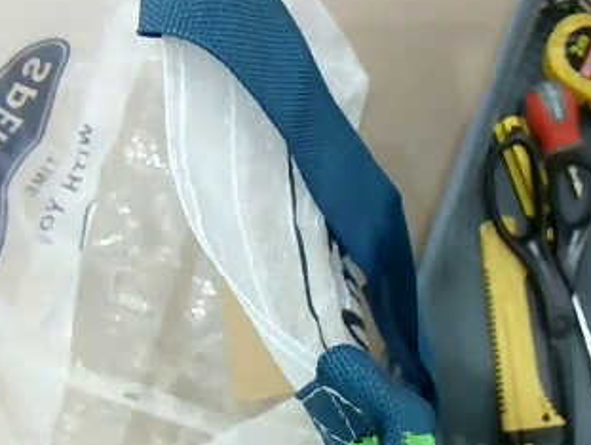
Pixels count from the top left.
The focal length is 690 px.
For this image, is point <514, 318> less than 6.8 in away from the camera? Yes or no?
no
How far would I have to move to get from point <156, 438> to point <160, 369> in a straight line?
roughly 1.7 in
What is the distance between the camera and point <130, 350>?
roughly 16.1 in
At what distance from the camera does point <382, 40> appear?
roughly 17.3 in
What is the distance between the camera and point <160, 369>?
roughly 16.1 in
Depth to point <156, 438>, please.
roughly 15.9 in
the camera and point <118, 259> more than 11 in apart? Yes or no?
yes
How far does the camera sit from point <470, 25>?
roughly 17.0 in
